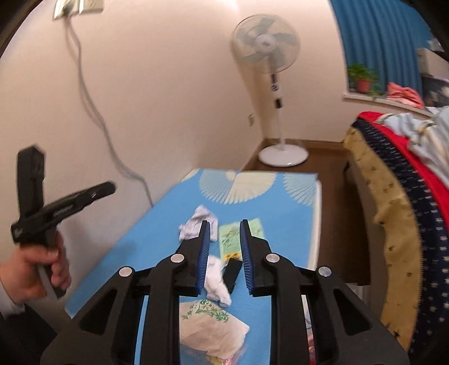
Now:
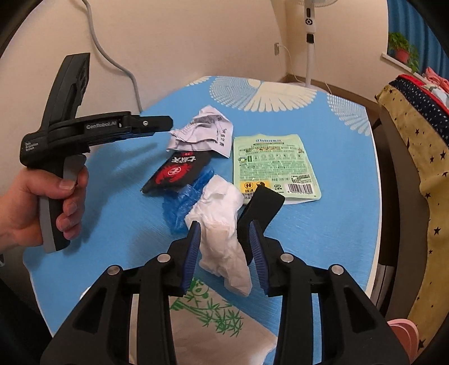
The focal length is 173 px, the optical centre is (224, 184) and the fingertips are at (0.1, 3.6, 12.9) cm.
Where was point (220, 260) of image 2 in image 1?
[215, 291]
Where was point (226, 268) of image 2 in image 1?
[218, 294]
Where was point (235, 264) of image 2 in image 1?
[222, 292]
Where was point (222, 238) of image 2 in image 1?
[215, 282]
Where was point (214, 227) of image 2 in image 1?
[211, 278]
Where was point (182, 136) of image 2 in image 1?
[187, 230]
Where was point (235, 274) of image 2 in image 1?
[223, 296]
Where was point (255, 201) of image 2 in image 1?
[230, 265]
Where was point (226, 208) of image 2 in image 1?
[216, 270]
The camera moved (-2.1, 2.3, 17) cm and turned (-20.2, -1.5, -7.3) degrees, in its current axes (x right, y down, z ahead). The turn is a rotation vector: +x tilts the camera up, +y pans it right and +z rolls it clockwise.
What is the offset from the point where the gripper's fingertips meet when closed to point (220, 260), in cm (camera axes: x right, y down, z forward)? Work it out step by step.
In image 1: (215, 291)
Lens distortion: too large to triangulate
Depth by eye ≈ 11.9 cm
Right of the camera ≈ -0.3 cm
Down from the camera ≈ 5.6 cm
From the fingertips = (right, down, depth) − fingertips = (-0.3, 5.6, 11.9) − (0.1, 3.6, 12.9) = (-0.4, 2.0, -1.0) cm
Would the fingertips close on that exact spot? maybe
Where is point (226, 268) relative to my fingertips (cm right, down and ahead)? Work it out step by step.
In image 1: (218, 294)
Lens distortion: too large to triangulate
Depth by eye ≈ 11.4 cm
Right of the camera ≈ 0.2 cm
Down from the camera ≈ 6.0 cm
From the fingertips = (right, down, depth) − fingertips = (0.2, 6.0, 11.4) − (0.1, 3.6, 12.9) = (0.1, 2.4, -1.5) cm
Would the fingertips close on that exact spot? no
